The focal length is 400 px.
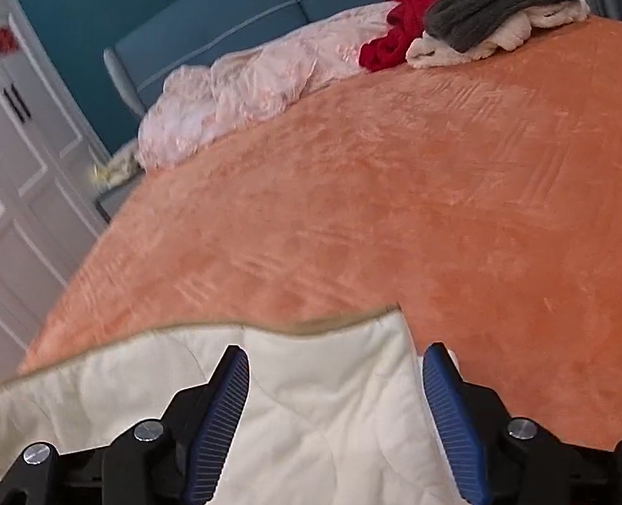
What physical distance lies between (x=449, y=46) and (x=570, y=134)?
0.581 metres

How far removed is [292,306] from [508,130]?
16.87 inches

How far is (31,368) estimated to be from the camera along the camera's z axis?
719mm

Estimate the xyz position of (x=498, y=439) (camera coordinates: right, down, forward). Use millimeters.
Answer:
(40, 41, 74)

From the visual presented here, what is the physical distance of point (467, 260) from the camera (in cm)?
40.4

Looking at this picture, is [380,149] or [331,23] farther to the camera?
[331,23]

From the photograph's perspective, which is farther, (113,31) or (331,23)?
(113,31)

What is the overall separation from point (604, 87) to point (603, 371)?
559 mm

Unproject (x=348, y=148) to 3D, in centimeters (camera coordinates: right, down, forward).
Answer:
(7.3, -20.7, 78.7)

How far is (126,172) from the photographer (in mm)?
1864

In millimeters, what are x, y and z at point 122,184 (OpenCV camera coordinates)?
(-970, -342, 1898)

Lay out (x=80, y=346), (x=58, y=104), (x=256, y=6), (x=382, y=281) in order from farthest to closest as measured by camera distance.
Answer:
(x=58, y=104), (x=256, y=6), (x=80, y=346), (x=382, y=281)

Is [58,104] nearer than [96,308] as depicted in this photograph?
No

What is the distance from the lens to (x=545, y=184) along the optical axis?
43.1cm

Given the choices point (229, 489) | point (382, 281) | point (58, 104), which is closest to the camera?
point (229, 489)

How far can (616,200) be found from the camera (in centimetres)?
34.8

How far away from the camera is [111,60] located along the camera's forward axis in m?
1.680

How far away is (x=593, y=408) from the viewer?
221mm

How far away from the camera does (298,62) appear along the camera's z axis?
1.300m

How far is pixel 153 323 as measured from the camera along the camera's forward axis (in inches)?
24.48

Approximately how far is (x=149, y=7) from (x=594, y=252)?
207.9 centimetres

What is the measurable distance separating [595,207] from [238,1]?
1.722m

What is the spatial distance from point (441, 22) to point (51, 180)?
1855 millimetres
